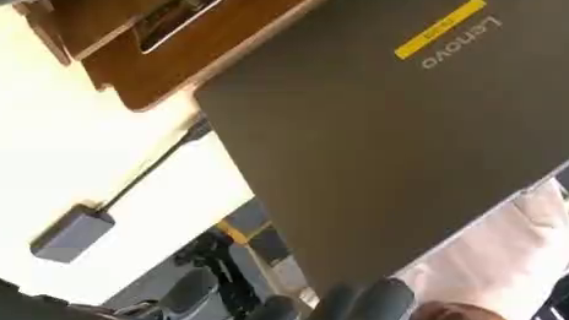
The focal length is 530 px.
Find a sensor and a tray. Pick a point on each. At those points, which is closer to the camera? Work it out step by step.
Sensor: pixel (75, 233), depth ~ 51.3 cm
Tray: pixel (163, 37), depth ~ 20.8 cm
Comparison: 20.8 < 51.3
Closer: tray
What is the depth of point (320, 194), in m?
0.336
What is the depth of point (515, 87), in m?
0.331
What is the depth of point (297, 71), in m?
0.405
